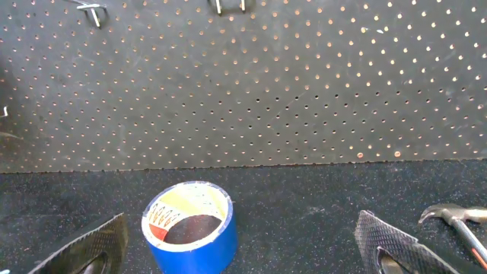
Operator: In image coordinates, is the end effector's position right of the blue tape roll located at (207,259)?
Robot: Yes.
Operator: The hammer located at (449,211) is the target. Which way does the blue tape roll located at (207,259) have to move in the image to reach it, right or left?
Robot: right
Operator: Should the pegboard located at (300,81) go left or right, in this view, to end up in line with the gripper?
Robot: left
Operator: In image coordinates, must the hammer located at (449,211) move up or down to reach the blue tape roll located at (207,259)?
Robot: down
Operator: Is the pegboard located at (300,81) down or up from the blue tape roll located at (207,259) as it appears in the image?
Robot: up
